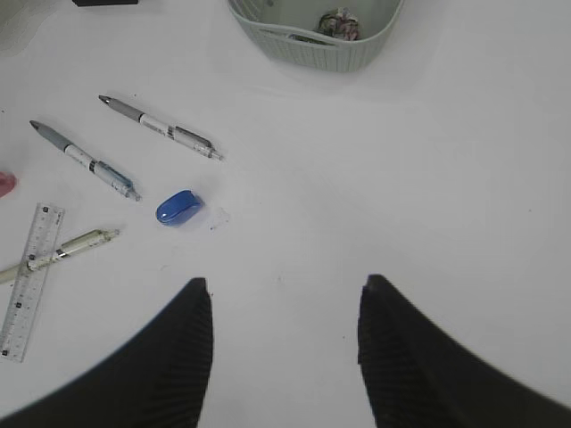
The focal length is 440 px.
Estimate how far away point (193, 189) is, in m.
0.45
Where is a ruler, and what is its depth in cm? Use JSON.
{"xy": [25, 285], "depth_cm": 44.8}
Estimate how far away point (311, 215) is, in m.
0.43
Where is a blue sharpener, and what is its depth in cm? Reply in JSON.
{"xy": [179, 205], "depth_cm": 41.1}
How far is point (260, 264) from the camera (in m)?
0.43
